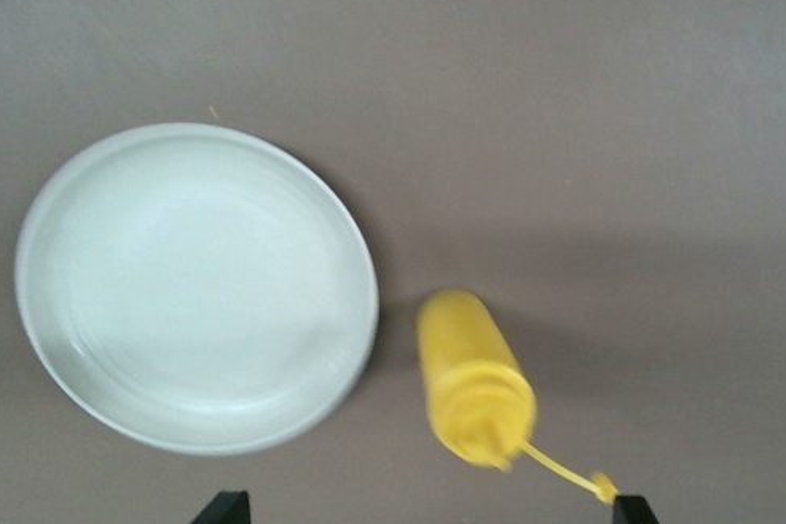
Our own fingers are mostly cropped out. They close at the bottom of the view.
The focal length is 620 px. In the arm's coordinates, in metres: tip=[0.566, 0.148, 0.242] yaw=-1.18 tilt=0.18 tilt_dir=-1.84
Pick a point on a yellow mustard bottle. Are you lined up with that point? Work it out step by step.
Yellow mustard bottle: pixel (472, 378)
Where the gripper would land: (403, 291)
Gap right in the picture: about 0.026 m
Gap up in the picture: about -0.010 m
Picture right, in the arm's axes = (cos(yaw), sin(yaw)) = (cos(-1.18), sin(-1.18)) = (0.381, -0.925)
Picture up, in the arm's axes = (-sin(yaw), cos(yaw)) = (0.925, 0.381)
Move = gap right * picture right + gap up * picture up = 0.026 * (0.381, -0.925) + (-0.010) * (0.925, 0.381) = (0.001, -0.028) m
Target = tip + move = (0.566, 0.148) + (0.001, -0.028) = (0.567, 0.120) m
Length of the move = sqrt(0.001^2 + (-0.028)^2) = 0.028 m
Lined up (within 0.02 m)? 0.028 >= 0.02, so no
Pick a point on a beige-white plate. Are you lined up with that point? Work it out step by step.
Beige-white plate: pixel (196, 289)
Where the gripper would land: (403, 291)
Gap right in the picture: about -0.125 m
Gap up in the picture: about 0.008 m
Picture right, in the arm's axes = (cos(yaw), sin(yaw)) = (cos(-1.18), sin(-1.18)) = (0.381, -0.925)
Picture up, in the arm's axes = (-sin(yaw), cos(yaw)) = (0.925, 0.381)
Move = gap right * picture right + gap up * picture up = -0.125 * (0.381, -0.925) + 0.008 * (0.925, 0.381) = (-0.040, 0.119) m
Target = tip + move = (0.566, 0.148) + (-0.040, 0.119) = (0.526, 0.267) m
Length of the move = sqrt((-0.040)^2 + 0.119^2) = 0.126 m
Lined up (within 0.02 m)? 0.126 >= 0.02, so no
